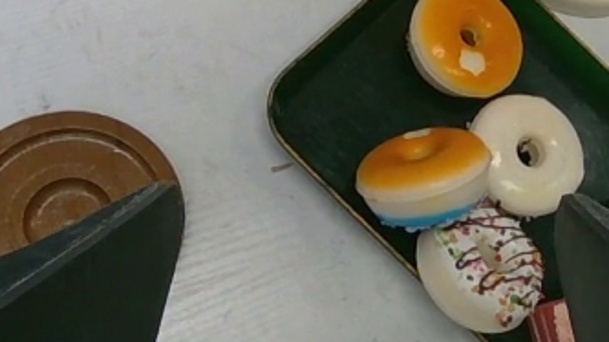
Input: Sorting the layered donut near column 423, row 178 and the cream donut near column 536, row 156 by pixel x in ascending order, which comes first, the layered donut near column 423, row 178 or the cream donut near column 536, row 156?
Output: the layered donut
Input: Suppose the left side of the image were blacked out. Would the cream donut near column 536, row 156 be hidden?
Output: no
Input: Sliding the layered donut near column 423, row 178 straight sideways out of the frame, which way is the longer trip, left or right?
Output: left
